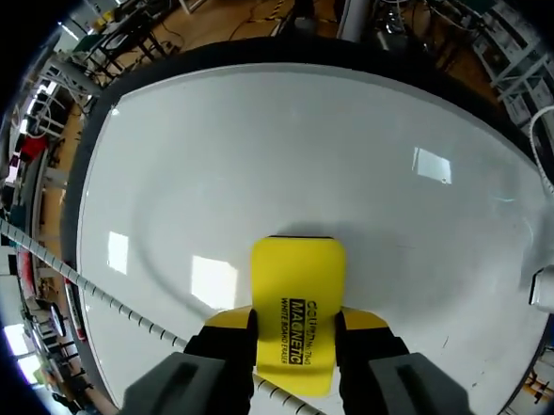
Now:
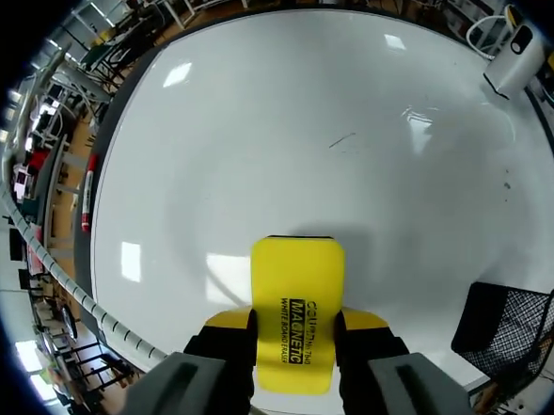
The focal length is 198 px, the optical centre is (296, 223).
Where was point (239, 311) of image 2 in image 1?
on the gripper
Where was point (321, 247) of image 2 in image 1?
moved
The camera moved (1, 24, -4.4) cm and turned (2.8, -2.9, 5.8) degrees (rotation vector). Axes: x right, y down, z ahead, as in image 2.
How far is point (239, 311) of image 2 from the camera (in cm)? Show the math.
In image 1: it moves with the camera, so can't triangulate
Estimated depth ~ 10.0 cm
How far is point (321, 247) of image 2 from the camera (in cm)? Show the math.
In image 1: it moved, so can't triangulate
Estimated depth ~ 10.6 cm
